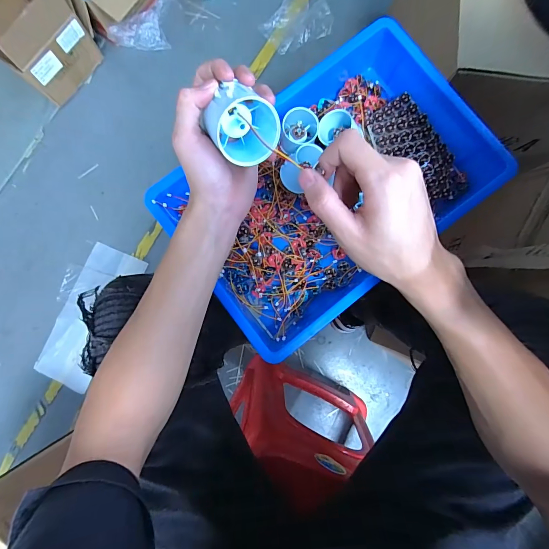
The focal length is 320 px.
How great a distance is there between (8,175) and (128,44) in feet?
1.801

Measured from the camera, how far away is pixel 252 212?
1.616 feet

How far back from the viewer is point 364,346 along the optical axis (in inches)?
36.98

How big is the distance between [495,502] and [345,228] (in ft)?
1.025

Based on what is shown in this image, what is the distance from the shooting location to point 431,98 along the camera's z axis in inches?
18.63

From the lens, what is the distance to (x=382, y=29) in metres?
0.455

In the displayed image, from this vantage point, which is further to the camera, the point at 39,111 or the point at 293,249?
the point at 39,111

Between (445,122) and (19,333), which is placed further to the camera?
(19,333)

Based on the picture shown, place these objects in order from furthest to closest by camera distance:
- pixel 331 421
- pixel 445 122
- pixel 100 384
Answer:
pixel 331 421 → pixel 445 122 → pixel 100 384

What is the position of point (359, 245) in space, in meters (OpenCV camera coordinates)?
(0.061, -0.020, 0.229)

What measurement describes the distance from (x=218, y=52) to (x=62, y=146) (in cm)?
56.3

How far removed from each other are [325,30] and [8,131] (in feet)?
3.355

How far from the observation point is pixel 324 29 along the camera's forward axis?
3.215 feet

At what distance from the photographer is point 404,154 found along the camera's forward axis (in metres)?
0.469

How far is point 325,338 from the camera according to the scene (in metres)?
0.945

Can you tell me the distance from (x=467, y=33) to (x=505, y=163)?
0.338 meters

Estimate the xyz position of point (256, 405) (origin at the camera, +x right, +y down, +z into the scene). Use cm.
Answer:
(-3.6, 26.7, 66.0)

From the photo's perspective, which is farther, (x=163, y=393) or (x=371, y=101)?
(x=371, y=101)

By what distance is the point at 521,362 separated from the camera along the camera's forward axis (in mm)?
247

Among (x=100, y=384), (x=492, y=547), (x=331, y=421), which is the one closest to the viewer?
(x=100, y=384)

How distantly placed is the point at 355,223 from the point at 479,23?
0.635 metres

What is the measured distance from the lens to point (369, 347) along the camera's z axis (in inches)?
36.89

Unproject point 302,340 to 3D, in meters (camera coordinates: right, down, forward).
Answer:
(0.039, 0.090, 0.440)
